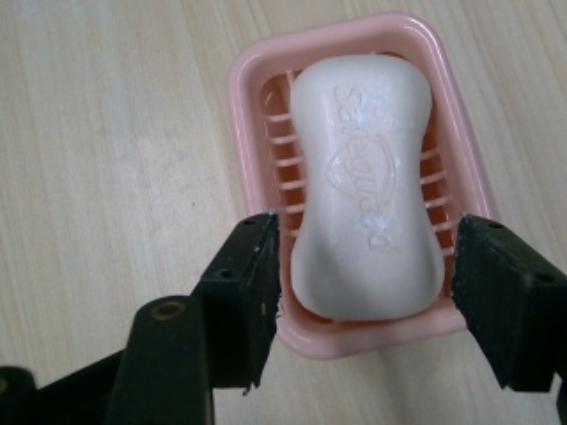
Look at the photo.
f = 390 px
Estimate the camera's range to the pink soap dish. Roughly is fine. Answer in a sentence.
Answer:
The camera is 148 mm from the pink soap dish.
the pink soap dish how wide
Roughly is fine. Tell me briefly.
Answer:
About 85 mm across.
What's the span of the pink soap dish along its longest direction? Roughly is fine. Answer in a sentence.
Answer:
It measures roughly 119 mm.
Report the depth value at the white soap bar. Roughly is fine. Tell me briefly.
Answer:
118 mm or so.
